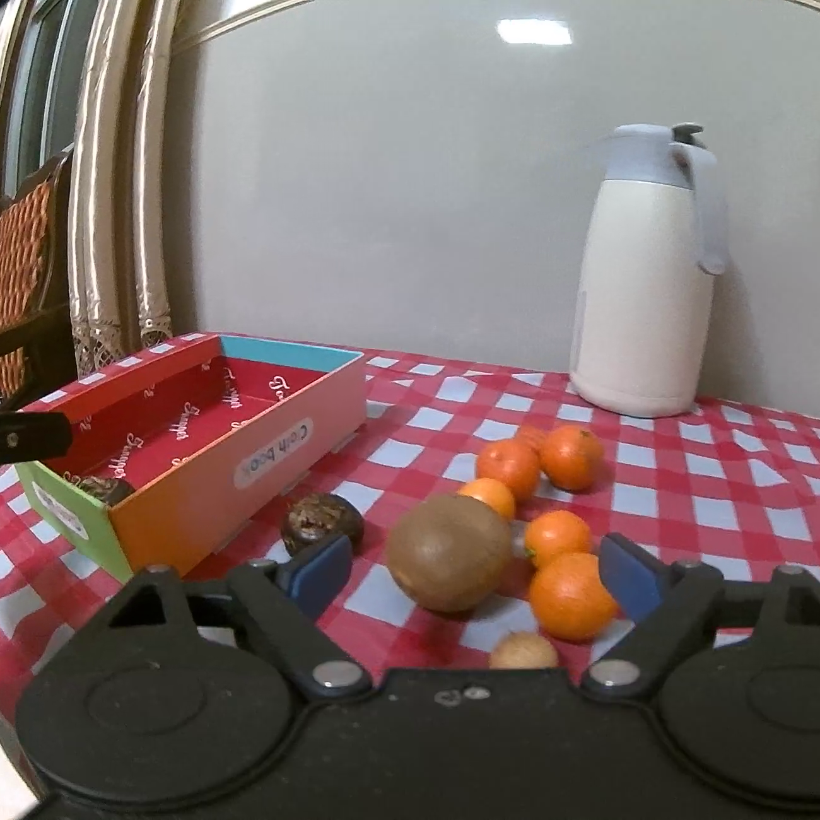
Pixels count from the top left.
<question>Looking at the kiwi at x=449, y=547 and the white thermos jug, which would measure shorter in length if you took a ruler to it?</question>
<answer>kiwi</answer>
<question>When the dark brown round fruit at x=312, y=516 is the comparison point, does the box at x=207, y=422 sit farther from the camera or closer to it?</question>
<answer>farther</answer>
<question>Is the kiwi to the right of the white thermos jug or to the left of it, in the image?</question>
<answer>left</answer>
<question>To get to the box at x=207, y=422 in this view, which way must the kiwi slide, left or right?</question>
<answer>left</answer>
<question>In the picture, would the dark brown round fruit at x=312, y=516 be moved right or left to get to the white thermos jug?</question>
<answer>right</answer>
<question>Along the camera's depth axis, is the dark brown round fruit at x=312, y=516 closer or farther than the white thermos jug?</question>
<answer>closer</answer>
<question>Down or up: in the picture, where is the white thermos jug compared with the dark brown round fruit at x=312, y=516?</question>
<answer>up</answer>
<question>with the white thermos jug as reference, is the kiwi up or down in the image</question>
<answer>down</answer>
